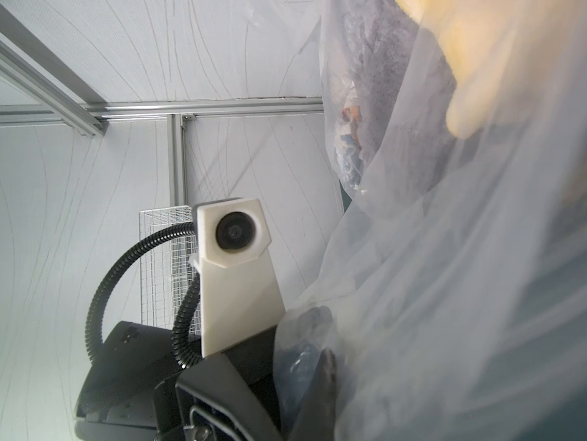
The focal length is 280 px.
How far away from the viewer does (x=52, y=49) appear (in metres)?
0.564

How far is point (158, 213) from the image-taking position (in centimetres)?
69.0

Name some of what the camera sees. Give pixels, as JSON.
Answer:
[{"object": "film", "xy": [472, 47]}]

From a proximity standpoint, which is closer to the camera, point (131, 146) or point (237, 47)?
point (237, 47)

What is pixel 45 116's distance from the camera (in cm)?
72.4

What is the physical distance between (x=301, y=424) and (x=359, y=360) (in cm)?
2.5

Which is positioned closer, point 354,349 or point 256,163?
point 354,349

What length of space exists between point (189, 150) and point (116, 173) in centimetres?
16.9

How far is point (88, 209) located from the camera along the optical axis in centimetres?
70.4

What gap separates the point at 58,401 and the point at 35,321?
153mm

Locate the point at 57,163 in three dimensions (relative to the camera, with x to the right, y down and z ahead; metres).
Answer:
(-0.529, -0.123, 0.723)

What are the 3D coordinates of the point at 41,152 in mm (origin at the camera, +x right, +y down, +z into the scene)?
(-566, -147, 727)

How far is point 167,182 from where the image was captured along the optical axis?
0.718 meters

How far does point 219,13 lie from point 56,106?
0.396m

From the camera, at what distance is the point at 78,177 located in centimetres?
71.8

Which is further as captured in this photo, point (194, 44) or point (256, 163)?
point (256, 163)

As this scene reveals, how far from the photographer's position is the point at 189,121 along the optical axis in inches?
29.19

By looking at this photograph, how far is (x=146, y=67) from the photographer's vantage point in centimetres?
61.9
